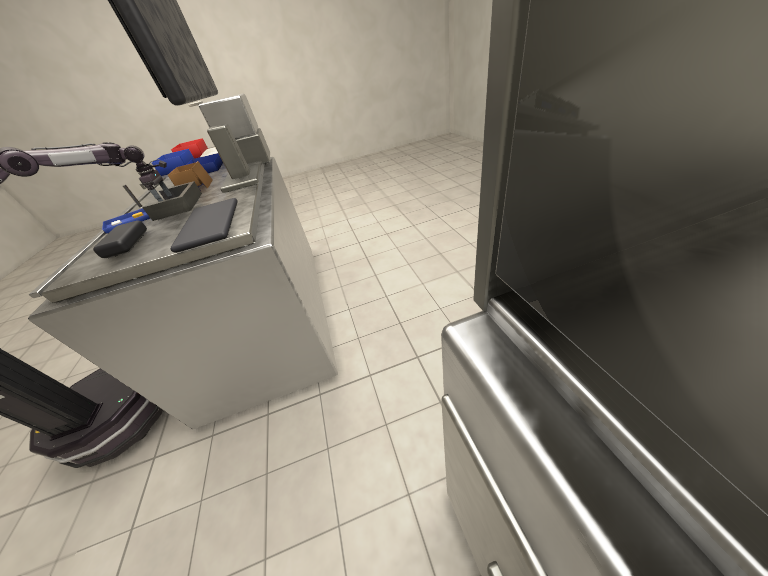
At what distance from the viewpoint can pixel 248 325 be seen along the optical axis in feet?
3.97

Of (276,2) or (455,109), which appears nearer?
(276,2)

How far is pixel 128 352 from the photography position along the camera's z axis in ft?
3.63

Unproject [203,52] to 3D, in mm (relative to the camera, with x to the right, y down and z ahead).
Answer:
(-2512, -3278, 3781)

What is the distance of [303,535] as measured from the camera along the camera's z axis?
1088 millimetres

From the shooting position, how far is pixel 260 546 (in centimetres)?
108.4

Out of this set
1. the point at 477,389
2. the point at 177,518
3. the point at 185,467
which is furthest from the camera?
the point at 185,467

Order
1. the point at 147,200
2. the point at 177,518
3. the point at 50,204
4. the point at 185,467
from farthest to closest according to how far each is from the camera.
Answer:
the point at 50,204, the point at 147,200, the point at 185,467, the point at 177,518

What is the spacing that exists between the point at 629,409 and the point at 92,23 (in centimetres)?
597.9

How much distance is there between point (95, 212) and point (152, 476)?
5.21 m

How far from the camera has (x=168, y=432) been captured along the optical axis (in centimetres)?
152.4

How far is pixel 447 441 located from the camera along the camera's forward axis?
0.61 metres

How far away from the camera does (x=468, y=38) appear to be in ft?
13.50

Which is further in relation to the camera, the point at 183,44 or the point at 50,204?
the point at 50,204

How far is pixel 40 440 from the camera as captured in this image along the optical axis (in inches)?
51.87

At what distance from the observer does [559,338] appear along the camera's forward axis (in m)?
0.35

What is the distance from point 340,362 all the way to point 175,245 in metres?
1.06

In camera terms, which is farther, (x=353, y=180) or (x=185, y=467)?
(x=353, y=180)

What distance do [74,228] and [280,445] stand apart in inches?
230.09

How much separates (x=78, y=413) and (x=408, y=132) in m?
5.64

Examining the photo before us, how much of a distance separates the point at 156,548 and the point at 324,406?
84.1 cm

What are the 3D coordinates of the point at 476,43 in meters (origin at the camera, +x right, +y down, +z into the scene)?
(1.360, -3.595, 3.994)

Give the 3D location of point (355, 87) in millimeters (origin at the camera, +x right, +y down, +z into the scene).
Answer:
(-477, -3353, 4543)
